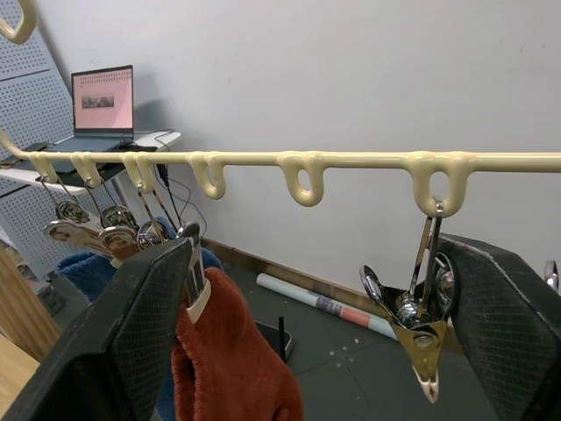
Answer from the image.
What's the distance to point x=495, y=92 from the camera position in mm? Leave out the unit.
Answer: 692
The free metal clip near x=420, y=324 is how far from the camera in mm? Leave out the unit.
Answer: 103
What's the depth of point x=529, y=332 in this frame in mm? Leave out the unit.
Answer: 65
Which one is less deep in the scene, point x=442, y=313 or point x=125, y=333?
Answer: point x=125, y=333
